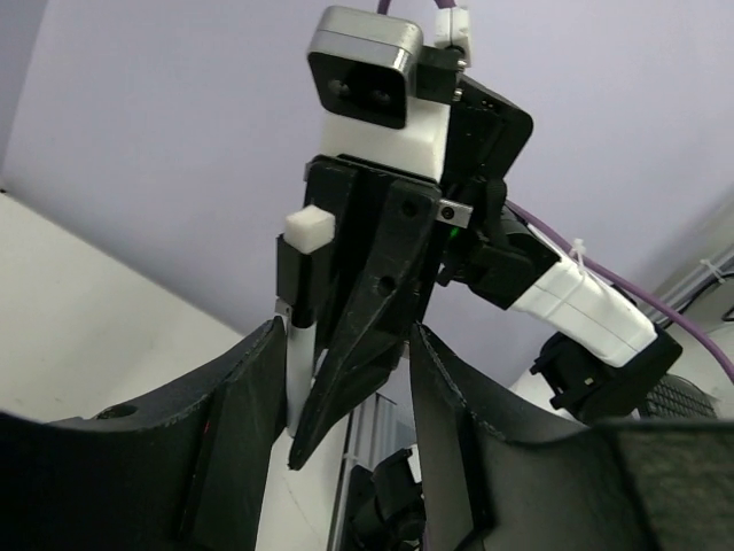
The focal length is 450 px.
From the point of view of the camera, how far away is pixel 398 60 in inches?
6.49

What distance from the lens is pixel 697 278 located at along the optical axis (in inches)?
27.68

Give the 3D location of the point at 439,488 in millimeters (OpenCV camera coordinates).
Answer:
(14, 40, 85)

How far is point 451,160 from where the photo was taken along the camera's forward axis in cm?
26.0

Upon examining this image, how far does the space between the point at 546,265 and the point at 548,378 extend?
0.211 meters

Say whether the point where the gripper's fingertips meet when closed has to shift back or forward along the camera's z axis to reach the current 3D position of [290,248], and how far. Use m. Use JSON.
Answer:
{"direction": "back", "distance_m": 0.018}

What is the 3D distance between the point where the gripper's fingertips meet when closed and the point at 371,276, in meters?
0.046

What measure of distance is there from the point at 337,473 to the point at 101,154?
62.6 cm

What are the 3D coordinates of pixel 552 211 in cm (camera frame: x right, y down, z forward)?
(30.3, -10.8, 72.4)

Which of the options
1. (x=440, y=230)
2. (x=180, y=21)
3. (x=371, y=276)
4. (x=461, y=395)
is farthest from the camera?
(x=180, y=21)

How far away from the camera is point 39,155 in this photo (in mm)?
722

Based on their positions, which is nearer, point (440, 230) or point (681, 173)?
point (440, 230)

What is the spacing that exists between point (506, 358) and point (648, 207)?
1.136ft

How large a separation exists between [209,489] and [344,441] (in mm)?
700

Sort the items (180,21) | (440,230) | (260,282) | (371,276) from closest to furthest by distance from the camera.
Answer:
1. (371,276)
2. (440,230)
3. (180,21)
4. (260,282)

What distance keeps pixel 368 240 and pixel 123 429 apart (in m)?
0.145

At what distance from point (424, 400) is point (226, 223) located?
0.701m

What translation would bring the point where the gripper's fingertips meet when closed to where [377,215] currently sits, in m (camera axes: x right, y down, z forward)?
(0.011, -0.045, 0.047)

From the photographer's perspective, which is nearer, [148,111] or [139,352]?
[139,352]

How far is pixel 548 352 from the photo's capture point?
0.484 metres

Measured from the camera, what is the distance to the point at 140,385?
59.1 centimetres

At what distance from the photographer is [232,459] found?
90mm

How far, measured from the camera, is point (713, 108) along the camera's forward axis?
0.647 meters

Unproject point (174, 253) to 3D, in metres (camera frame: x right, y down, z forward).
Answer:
(-0.332, -0.044, 0.779)

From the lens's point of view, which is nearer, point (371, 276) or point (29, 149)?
point (371, 276)

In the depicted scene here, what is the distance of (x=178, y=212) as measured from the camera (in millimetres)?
748

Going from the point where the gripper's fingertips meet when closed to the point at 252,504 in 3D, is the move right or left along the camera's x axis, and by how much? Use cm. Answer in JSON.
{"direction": "left", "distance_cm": 2.1}
